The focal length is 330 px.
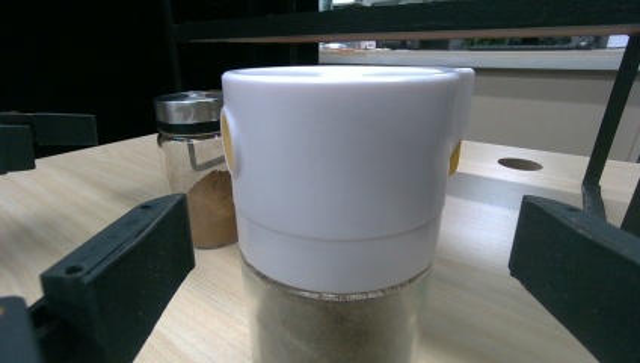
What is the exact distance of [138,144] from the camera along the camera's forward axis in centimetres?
49.0

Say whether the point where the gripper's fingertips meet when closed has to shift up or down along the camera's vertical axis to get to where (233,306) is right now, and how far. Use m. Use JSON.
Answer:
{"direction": "down", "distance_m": 0.065}

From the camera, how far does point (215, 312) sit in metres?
0.189

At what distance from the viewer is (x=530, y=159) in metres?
0.445

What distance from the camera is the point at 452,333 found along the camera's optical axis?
6.98 inches

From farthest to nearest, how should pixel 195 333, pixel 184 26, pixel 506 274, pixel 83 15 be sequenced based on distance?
1. pixel 83 15
2. pixel 184 26
3. pixel 506 274
4. pixel 195 333

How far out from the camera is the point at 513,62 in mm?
1384

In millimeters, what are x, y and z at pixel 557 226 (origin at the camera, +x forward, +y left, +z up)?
(77, -57, -10)

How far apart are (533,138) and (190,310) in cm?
168.5

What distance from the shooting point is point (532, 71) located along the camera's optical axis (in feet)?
4.575

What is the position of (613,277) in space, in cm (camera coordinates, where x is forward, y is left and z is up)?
(6.6, -5.9, -1.9)

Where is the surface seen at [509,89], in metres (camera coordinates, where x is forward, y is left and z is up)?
(1.462, -0.856, 0.415)

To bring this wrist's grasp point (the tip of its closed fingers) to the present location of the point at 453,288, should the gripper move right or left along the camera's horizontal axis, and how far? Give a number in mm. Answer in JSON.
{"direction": "right", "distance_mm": 78}

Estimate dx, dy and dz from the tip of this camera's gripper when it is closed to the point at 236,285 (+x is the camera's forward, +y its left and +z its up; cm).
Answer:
(9.8, 6.2, -5.8)

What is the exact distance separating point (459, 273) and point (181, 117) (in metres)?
0.213

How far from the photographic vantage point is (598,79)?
50.79 inches

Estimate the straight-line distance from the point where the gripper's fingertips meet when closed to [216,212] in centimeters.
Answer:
14.9

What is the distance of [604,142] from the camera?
0.332 meters

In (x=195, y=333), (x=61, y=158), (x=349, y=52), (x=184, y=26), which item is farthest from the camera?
(x=349, y=52)

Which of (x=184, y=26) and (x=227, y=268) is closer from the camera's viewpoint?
(x=227, y=268)

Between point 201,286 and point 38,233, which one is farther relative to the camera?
point 38,233

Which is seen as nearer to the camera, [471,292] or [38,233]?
[471,292]

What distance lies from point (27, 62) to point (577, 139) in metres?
1.961

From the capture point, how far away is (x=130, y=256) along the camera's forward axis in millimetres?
64

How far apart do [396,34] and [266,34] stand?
0.113 meters

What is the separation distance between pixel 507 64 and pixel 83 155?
1.551m

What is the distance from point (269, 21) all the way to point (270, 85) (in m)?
0.235
